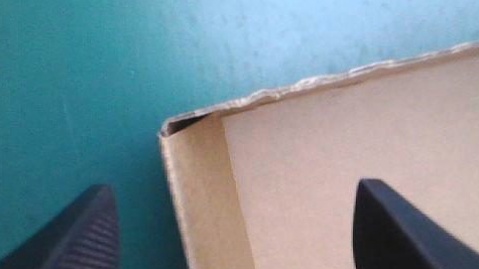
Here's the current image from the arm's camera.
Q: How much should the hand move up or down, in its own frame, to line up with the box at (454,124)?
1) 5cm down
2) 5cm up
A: 1)
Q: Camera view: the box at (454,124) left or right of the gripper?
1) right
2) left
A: 1)
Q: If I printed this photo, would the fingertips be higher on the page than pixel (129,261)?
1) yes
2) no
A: 1)
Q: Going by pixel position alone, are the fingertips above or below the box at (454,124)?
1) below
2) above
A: 1)
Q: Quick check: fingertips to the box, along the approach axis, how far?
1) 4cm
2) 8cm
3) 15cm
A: 3)
